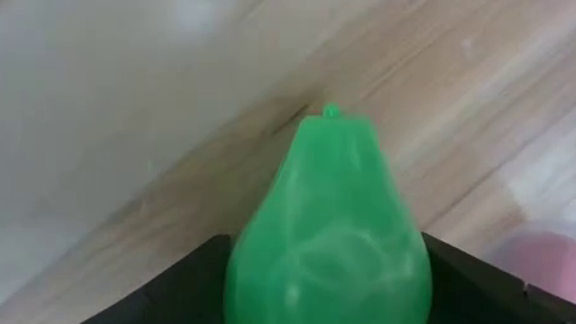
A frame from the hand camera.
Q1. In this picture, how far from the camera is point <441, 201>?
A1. Point <441, 201> lies at roughly 0.137 m from the camera.

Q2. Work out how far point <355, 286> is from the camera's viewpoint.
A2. Point <355, 286> is at a depth of 0.077 m.

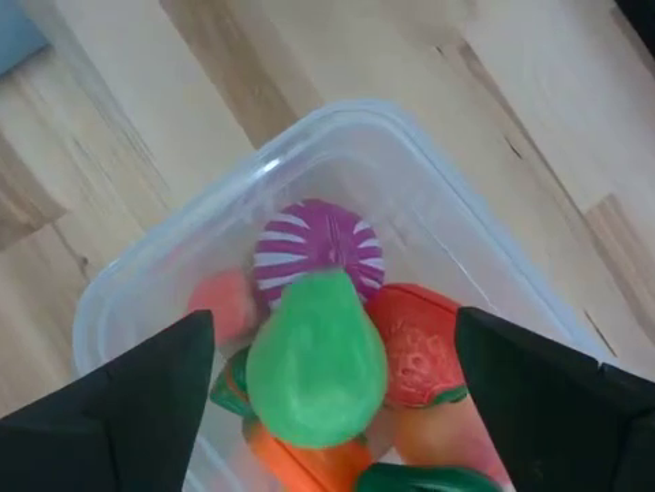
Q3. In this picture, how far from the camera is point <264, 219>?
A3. Point <264, 219> lies at roughly 0.211 m from the camera.

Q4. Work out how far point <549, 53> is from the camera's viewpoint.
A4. Point <549, 53> is at a depth of 0.257 m.

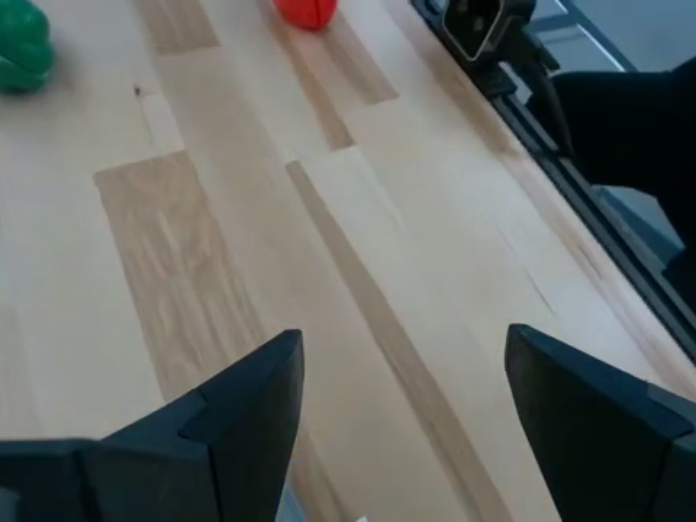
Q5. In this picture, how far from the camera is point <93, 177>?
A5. Point <93, 177> lies at roughly 0.236 m from the camera.

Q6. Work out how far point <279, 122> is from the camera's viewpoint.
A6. Point <279, 122> is at a depth of 0.271 m.

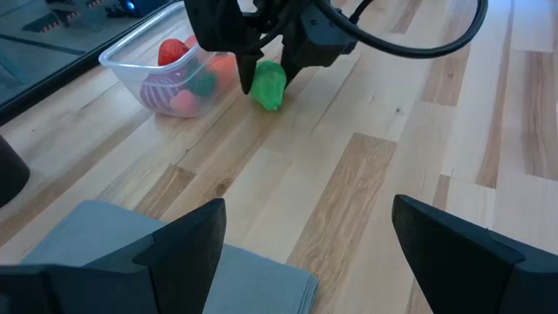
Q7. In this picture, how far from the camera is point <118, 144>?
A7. Point <118, 144> lies at roughly 0.361 m from the camera.

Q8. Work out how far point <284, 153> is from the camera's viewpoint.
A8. Point <284, 153> is at a depth of 0.307 m.

